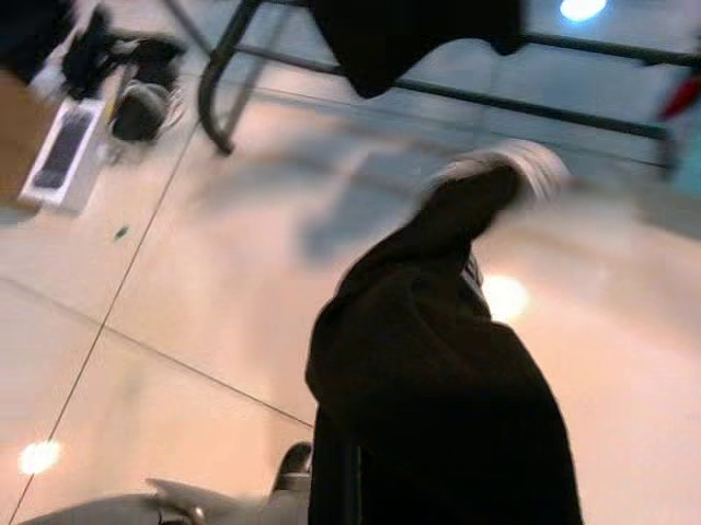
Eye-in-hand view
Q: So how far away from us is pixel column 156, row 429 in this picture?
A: 30.1 in.
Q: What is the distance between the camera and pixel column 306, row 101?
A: 34.1 in.
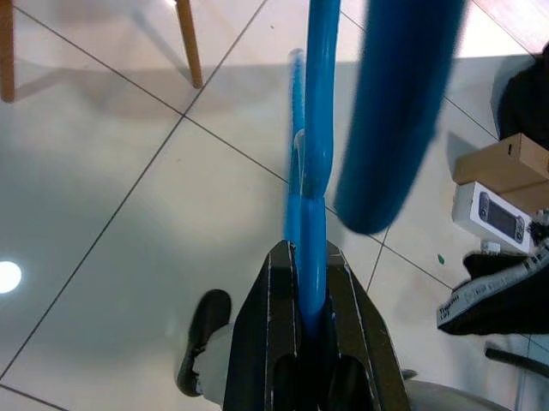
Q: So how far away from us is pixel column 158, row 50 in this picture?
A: 30.2 in.
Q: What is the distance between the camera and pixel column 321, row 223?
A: 3.1 in.
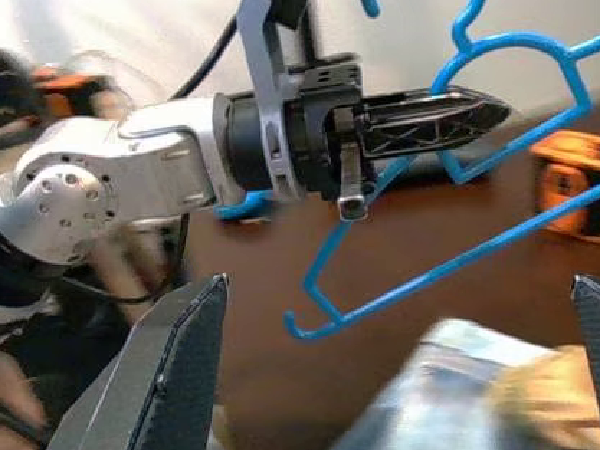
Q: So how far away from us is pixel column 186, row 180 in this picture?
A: 11.1 in.
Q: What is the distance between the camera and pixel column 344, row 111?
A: 10.1 in.
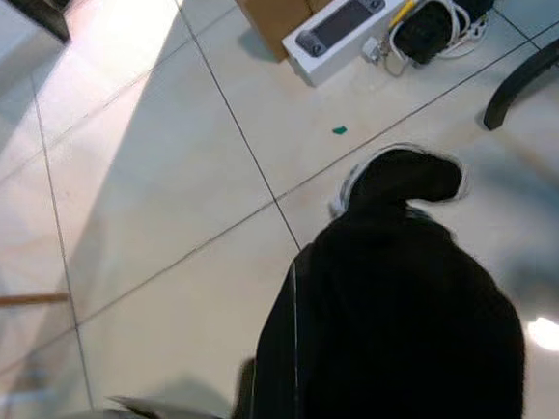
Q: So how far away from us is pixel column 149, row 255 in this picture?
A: 34.0 in.
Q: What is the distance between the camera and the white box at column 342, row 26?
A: 31.5 in.
